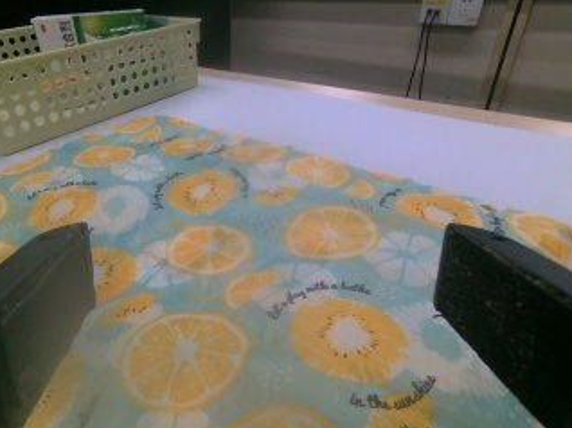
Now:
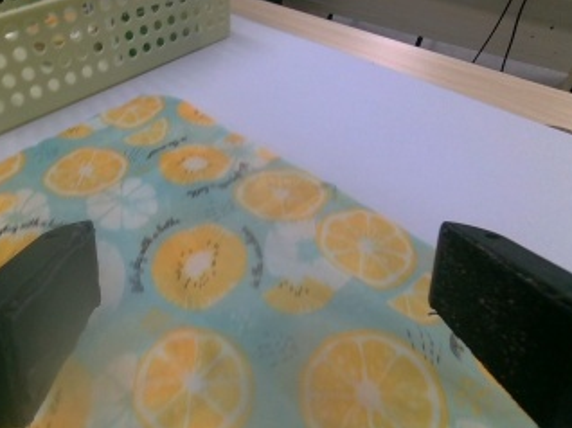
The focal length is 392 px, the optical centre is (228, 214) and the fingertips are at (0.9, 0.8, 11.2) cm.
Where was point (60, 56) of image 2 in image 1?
[73, 90]
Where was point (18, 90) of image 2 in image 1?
[41, 114]
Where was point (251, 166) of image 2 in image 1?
[229, 145]
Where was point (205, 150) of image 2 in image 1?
[193, 140]
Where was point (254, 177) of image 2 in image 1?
[232, 149]
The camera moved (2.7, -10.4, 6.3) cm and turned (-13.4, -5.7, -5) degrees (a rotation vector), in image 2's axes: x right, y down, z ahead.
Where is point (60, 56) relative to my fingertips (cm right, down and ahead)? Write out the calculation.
Match in image 1: (73, 90)
Lens distortion: small
Without the rotation = (73, 90) rotated by (13.4, 5.7, 5) degrees = (118, -28)
Parallax in y = -28 - 56 = -84 px
Pixels from centre = -28 - 214 = -242 px
Depth = (focal length * move down - pixels from centre * move ahead) / parallax = (392 * (-10.4) - (-242) * 6.3) / (-84) = (-4076.8 - (-1524.6)) / (-84) = -2552.2 / (-84) = 30.4 cm
Right of the camera: about -13.2 cm
Down from the camera: about -12.4 cm
From the fingertips = (right, down, depth) - fingertips = (-13.2, -12.4, 30.4) - (0.9, 0.8, 11.2) = (-14.1, -13.2, 19.2) cm
Would the fingertips close on that exact spot? no
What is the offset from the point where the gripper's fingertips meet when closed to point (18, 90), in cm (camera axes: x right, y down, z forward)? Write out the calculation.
Match in image 1: (41, 114)
Lens distortion: small
Without the rotation = (41, 114) rotated by (13.4, 5.7, 5) degrees = (85, -1)
Parallax in y = -1 - 90 = -91 px
Pixels from centre = -1 - 214 = -215 px
Depth = (focal length * move down - pixels from centre * move ahead) / parallax = (392 * (-10.4) - (-215) * 6.3) / (-91) = (-4076.8 - (-1354.5)) / (-91) = -2722.3 / (-91) = 29.9 cm
Right of the camera: about -16.1 cm
Down from the camera: about -9.6 cm
From the fingertips = (right, down, depth) - fingertips = (-16.1, -9.6, 29.9) - (0.9, 0.8, 11.2) = (-17.0, -10.4, 18.7) cm
Would the fingertips close on that exact spot? no
